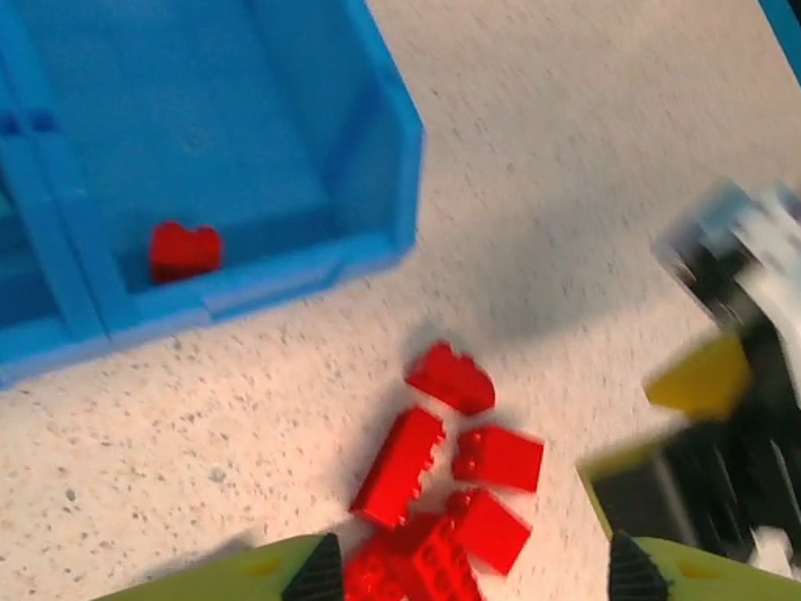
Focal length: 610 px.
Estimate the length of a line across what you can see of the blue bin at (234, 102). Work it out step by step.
Actual size: about 15.5 cm
Edges: (42, 170), (383, 43)
Size in the image = sqrt((383 - 42)^2 + (170 - 43)^2) = 364 px
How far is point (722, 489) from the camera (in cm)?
20.5
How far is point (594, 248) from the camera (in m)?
0.453
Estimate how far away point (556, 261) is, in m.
0.436
